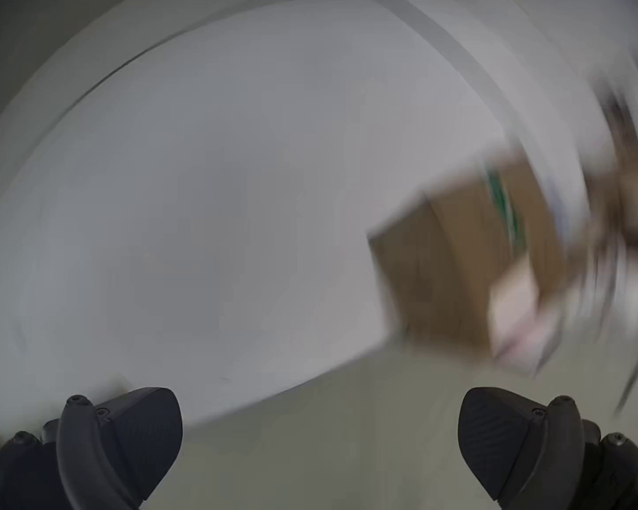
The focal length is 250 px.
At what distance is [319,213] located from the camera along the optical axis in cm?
123.0

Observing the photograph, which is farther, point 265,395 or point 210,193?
point 210,193

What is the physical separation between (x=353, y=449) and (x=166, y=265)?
3.817 feet

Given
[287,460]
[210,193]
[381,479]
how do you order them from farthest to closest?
[210,193] → [287,460] → [381,479]

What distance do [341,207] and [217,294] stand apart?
75.2 cm

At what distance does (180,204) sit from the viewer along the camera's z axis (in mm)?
1173

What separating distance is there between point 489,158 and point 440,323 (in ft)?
4.181

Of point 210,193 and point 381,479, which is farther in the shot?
point 210,193

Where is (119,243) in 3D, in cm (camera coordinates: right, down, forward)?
(-111.5, -8.5, 111.4)

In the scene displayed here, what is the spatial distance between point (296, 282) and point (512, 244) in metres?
0.915

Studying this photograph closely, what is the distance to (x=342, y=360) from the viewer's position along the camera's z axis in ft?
3.754

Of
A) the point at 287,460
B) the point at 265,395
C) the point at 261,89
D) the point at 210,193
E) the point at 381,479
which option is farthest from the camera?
the point at 261,89

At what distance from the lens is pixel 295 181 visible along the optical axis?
123.7cm

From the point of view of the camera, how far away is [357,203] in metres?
1.251

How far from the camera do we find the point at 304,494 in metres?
0.366

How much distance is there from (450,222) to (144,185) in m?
1.491

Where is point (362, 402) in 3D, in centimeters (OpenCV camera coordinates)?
(14.3, 47.7, 70.8)

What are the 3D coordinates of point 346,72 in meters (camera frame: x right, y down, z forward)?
(0.173, -1.176, 1.334)

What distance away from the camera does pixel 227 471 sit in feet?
1.644

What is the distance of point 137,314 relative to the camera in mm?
1077

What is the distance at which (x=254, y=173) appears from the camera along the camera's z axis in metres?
1.226

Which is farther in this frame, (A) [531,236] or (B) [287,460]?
(A) [531,236]

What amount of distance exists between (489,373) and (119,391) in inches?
62.84
